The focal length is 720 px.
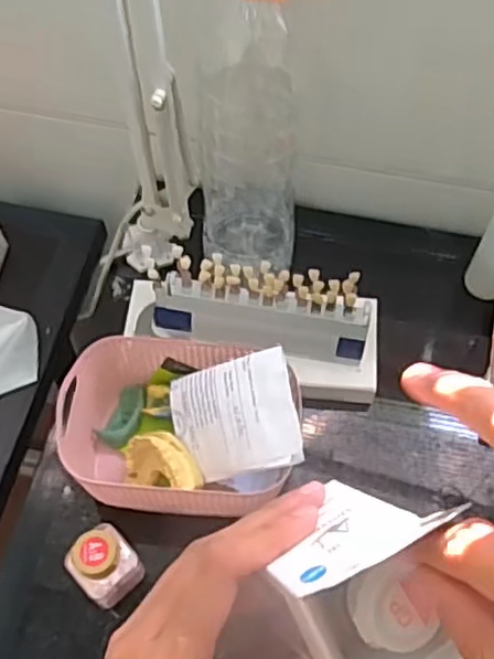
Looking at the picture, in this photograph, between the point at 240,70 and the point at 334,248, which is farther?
the point at 334,248

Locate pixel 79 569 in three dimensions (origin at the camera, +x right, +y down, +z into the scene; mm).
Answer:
(-114, 163, 503)

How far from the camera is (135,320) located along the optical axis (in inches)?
25.33

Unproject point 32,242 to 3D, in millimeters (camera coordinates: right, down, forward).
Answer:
(-227, -93, 779)

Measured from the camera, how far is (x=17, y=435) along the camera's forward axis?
694 mm

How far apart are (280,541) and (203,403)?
0.289 meters

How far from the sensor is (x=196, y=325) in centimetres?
61.4

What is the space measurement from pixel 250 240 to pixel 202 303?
12.7 cm

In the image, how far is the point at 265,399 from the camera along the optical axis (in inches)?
20.62

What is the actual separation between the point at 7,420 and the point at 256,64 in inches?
16.20

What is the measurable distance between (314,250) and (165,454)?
32.2cm

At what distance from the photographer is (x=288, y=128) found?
0.544 meters

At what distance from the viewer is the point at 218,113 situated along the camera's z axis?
53.8cm

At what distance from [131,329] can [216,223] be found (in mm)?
131

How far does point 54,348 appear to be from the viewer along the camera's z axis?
2.420 ft

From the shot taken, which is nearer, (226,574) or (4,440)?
(226,574)

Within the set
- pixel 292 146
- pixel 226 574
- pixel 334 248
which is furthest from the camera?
pixel 334 248

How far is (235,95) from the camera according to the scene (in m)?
0.510

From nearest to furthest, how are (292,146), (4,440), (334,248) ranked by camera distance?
(292,146) < (4,440) < (334,248)

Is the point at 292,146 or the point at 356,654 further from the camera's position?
the point at 292,146

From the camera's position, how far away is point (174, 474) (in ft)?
1.788

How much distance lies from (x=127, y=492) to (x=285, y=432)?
5.00 inches

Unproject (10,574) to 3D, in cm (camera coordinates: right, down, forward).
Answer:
(-18.1, 18.8, 56.8)
